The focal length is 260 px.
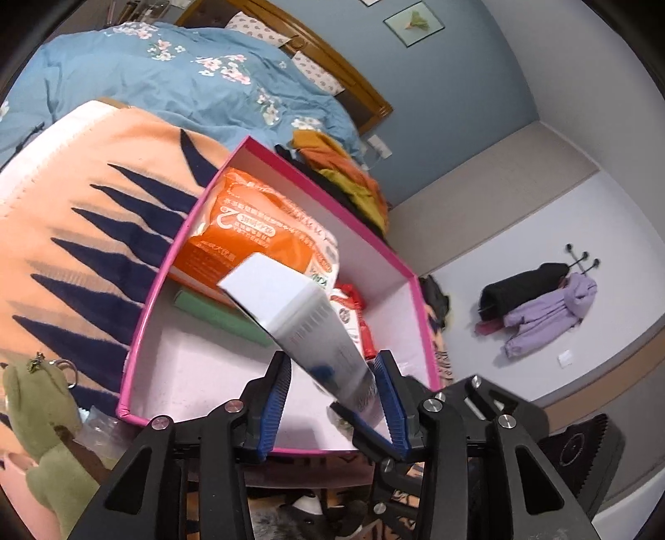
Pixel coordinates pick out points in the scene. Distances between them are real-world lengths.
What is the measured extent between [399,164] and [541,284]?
1541 mm

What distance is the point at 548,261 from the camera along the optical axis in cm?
123.9

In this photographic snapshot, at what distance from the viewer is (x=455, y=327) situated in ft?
5.199

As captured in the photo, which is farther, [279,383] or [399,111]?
[399,111]

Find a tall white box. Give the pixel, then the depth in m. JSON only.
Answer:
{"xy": [291, 308], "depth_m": 0.079}

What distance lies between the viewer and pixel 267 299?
0.081m

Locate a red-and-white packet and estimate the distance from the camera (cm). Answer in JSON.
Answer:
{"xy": [353, 308], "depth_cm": 33.7}

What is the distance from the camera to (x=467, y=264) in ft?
5.516

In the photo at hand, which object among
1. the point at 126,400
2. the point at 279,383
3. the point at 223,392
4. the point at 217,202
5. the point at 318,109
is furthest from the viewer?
the point at 318,109

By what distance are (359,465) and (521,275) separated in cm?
155.0

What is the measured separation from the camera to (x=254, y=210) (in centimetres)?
16.5

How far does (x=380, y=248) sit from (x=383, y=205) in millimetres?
757

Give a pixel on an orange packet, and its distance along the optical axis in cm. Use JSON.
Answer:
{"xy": [249, 233], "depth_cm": 15.9}

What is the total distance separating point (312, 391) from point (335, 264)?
0.137m

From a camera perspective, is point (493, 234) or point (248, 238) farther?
point (493, 234)

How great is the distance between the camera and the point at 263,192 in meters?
0.187

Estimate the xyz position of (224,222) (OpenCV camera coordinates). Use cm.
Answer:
(-7.0, -4.5, 14.8)

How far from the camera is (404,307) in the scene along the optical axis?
354mm

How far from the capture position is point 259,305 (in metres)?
0.080

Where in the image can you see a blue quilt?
[166, 83]

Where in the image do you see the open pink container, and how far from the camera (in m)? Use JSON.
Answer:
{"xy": [141, 328], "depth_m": 0.079}

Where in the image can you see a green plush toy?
[42,416]

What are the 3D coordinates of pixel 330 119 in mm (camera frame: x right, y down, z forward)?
(-20, -991, 1215)
